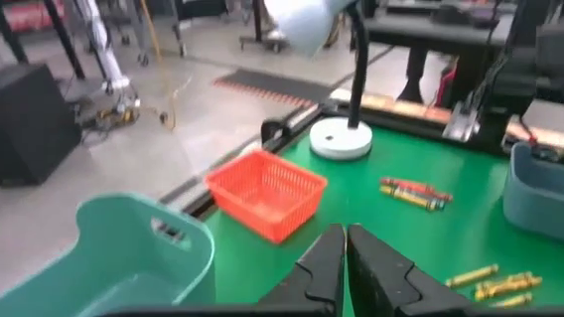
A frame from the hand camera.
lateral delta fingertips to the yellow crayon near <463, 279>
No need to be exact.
Right by 17 centimeters.
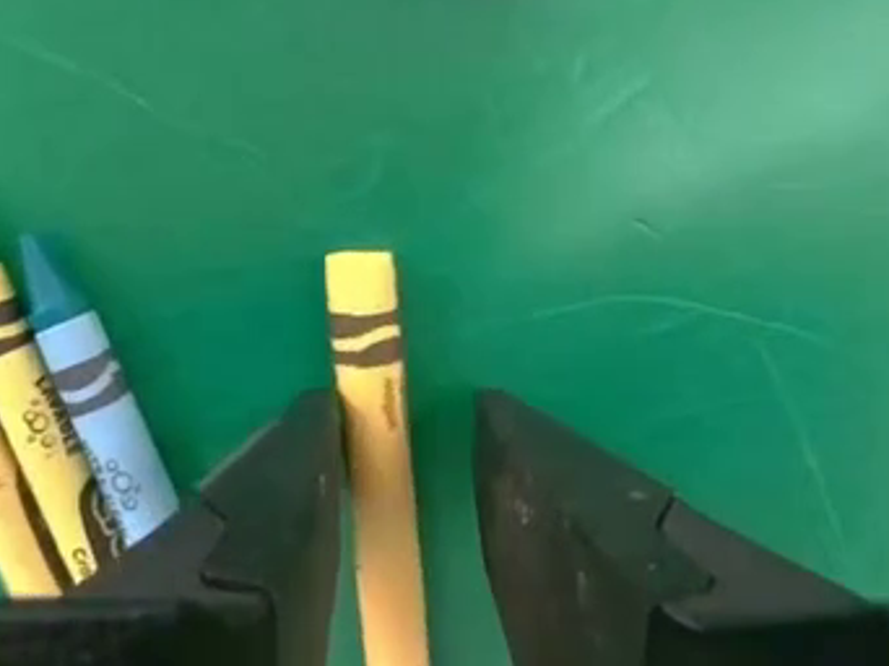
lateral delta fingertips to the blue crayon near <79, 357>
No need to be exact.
Left by 4 centimeters.
